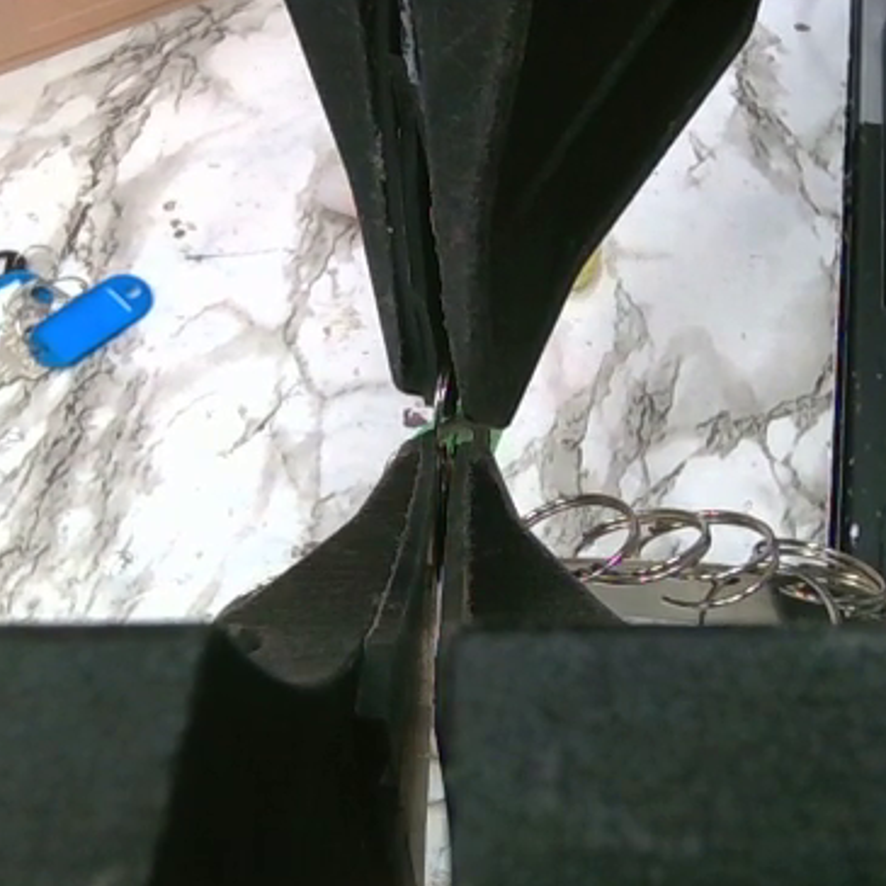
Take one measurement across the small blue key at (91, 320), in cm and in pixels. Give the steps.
Real size ≈ 4.8 cm
Edges: (33, 359), (144, 285)
Size in pixels = sqrt((144 - 33)^2 + (359 - 285)^2) = 133 px
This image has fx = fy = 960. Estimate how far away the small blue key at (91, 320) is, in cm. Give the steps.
Distance = focal length * real size / size in pixels = 960 * 4.8 / 133 = 34.6 cm
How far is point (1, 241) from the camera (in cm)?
38.9
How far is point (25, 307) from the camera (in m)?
0.36
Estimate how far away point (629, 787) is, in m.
0.03
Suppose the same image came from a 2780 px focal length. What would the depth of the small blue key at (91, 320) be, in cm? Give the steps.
Distance = focal length * real size / size in pixels = 2780 * 4.8 / 133 = 100.3 cm
